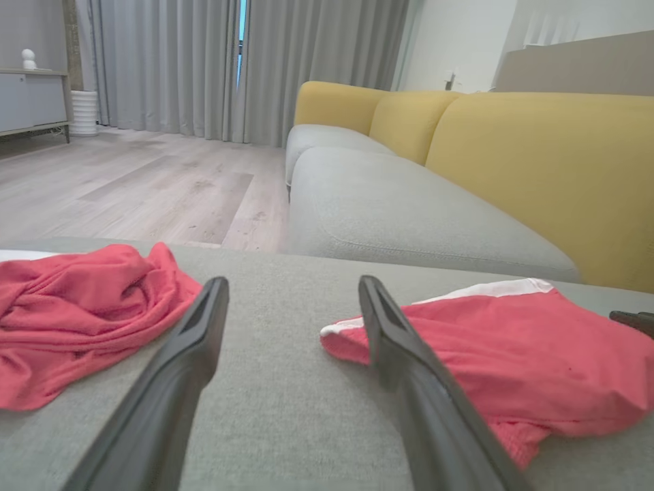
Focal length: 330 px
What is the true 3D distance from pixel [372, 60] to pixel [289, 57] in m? roughly 0.83 m
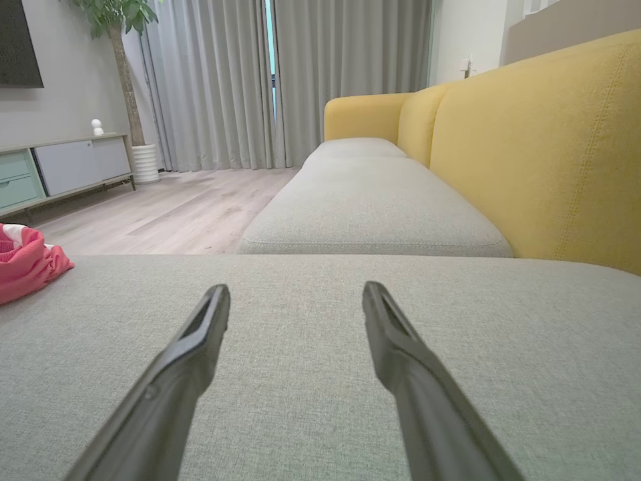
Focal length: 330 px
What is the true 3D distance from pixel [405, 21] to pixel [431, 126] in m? roughly 2.33 m
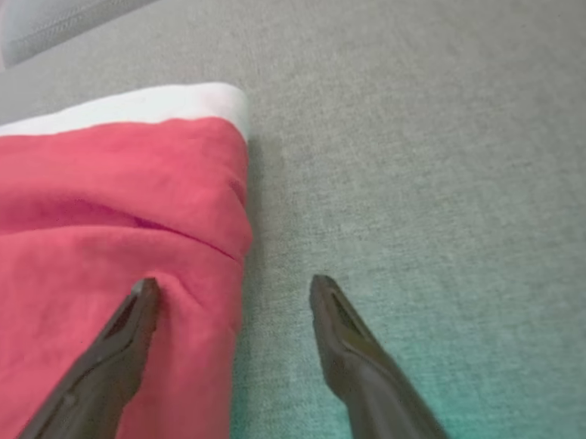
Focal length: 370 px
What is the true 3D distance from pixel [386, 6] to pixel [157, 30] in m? roughly 0.14 m
